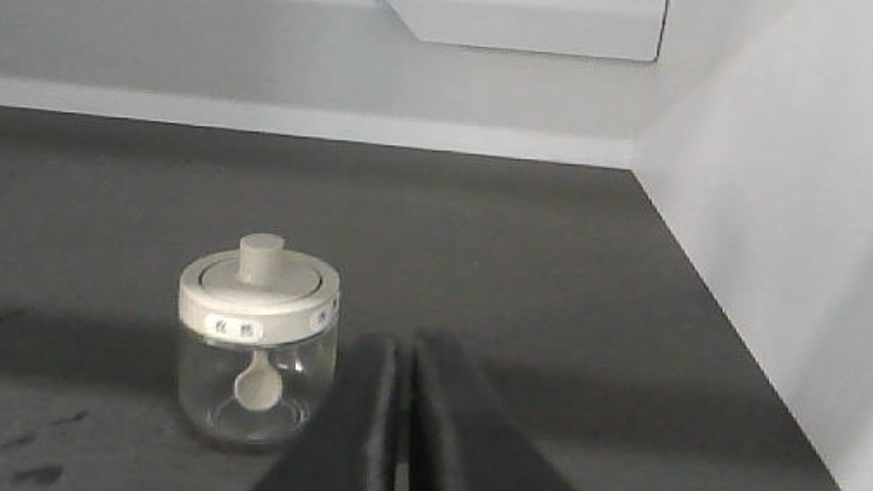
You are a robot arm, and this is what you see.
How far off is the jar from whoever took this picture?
From the viewpoint of this photo, the jar is 406 millimeters away.
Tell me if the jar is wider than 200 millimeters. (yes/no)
No.
